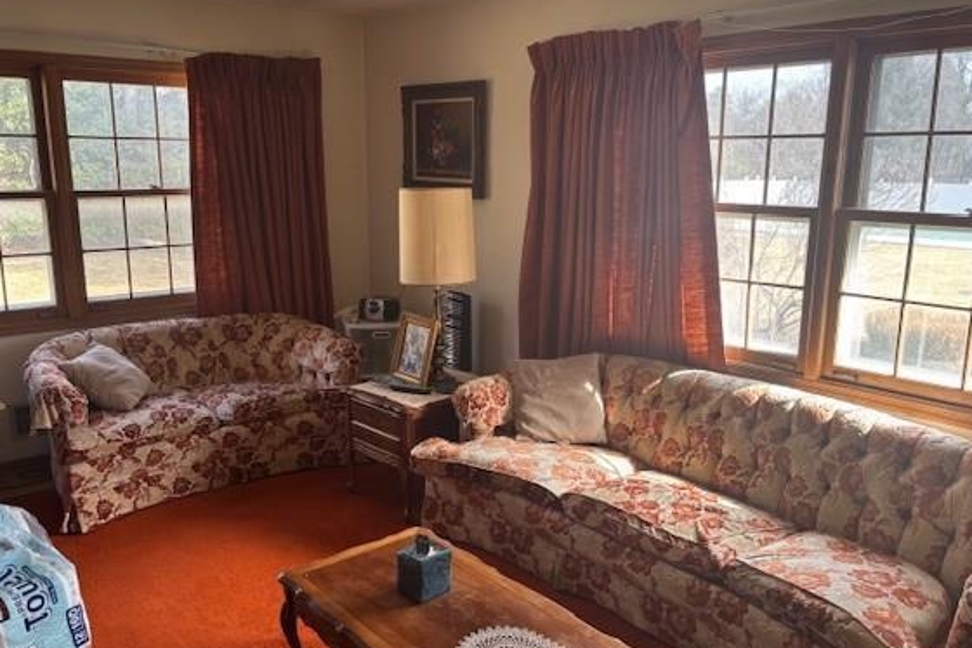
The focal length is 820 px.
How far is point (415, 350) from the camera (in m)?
3.916
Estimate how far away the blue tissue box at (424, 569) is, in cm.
220.9
